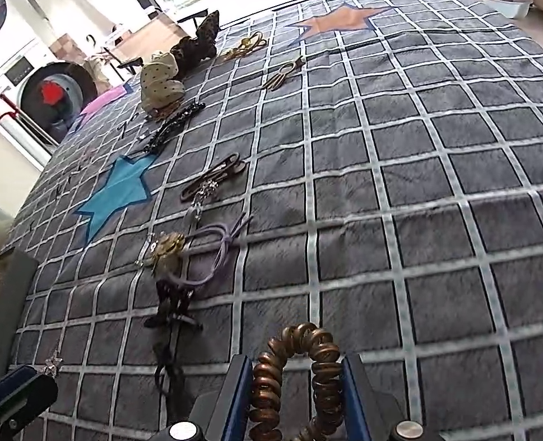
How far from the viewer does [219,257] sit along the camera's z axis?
0.671 ft

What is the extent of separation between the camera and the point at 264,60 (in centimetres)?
38.3

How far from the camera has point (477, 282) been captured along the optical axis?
136 mm

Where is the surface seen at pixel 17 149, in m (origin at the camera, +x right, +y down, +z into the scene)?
(-1.040, -0.344, 1.123)

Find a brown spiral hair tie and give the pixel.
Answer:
(295, 401)

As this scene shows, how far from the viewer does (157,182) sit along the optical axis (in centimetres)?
29.7

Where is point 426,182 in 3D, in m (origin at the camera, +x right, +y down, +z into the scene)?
(0.086, -0.024, 0.181)

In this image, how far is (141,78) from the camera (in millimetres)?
395

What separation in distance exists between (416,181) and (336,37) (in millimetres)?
256

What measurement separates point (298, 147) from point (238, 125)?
81mm

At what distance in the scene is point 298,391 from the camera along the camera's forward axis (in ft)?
0.46

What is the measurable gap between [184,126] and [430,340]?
0.31 metres

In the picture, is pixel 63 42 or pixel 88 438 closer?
pixel 88 438

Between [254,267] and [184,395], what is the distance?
8.1cm

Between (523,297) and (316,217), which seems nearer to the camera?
(523,297)

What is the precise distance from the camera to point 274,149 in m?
0.25

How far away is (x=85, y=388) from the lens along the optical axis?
19.1cm

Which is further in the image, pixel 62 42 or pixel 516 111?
pixel 62 42
